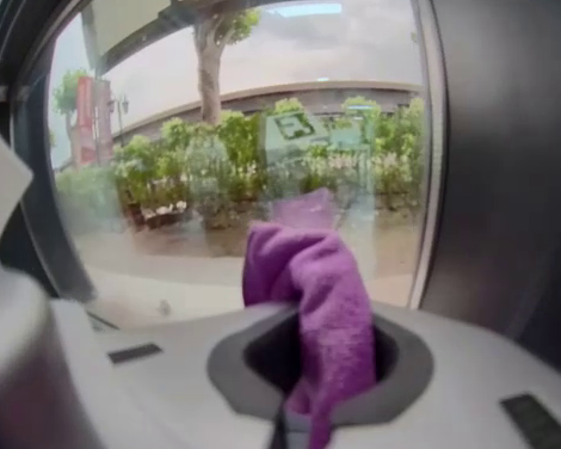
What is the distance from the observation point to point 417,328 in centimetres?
5.4

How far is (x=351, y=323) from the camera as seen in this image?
7.1cm

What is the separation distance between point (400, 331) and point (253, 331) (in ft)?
0.197

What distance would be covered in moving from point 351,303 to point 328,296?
1.1cm

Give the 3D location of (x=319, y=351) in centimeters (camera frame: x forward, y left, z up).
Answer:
(7.3, -1.5, -5.9)

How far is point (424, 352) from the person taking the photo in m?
0.043

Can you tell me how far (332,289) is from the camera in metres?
0.079

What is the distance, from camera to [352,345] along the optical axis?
68mm

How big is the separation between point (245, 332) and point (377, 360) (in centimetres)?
6.2

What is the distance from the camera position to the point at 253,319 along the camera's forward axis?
8.0cm

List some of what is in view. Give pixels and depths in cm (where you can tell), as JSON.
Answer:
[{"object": "window glass", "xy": [235, 146]}, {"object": "purple cloth", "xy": [313, 289], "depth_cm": 8.3}]

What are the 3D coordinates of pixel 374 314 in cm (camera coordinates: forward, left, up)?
(7.2, -4.1, -4.3)

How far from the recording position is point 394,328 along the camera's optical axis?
0.198 ft

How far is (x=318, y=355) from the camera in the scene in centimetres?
7.3

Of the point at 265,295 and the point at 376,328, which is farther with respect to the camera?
the point at 265,295

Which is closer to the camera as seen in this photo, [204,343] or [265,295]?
[204,343]
